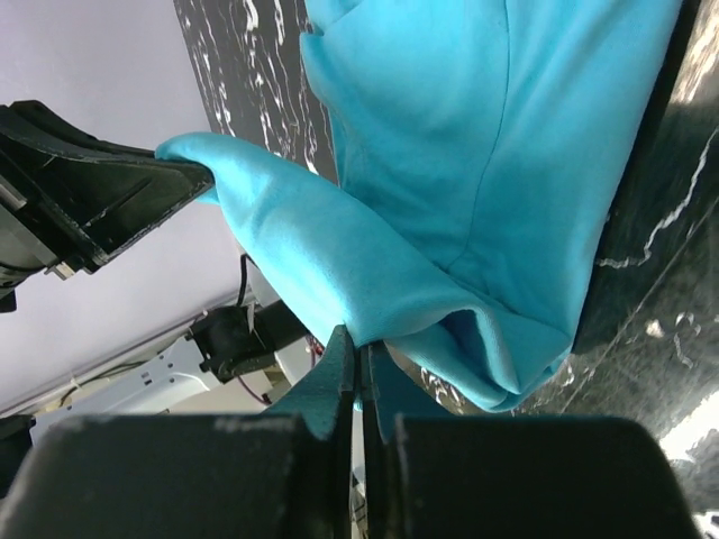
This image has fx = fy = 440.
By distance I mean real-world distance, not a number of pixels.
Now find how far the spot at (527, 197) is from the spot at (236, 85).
approx. 15.1 inches
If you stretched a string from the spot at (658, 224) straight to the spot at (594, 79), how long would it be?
approx. 2.2 inches
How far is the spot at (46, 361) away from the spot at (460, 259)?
approx. 33.1 inches
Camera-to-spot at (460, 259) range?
approx. 8.4 inches
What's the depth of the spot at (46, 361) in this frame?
approx. 30.3 inches
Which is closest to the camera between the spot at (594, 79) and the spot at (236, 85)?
the spot at (594, 79)
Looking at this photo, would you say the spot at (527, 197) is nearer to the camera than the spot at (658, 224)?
no
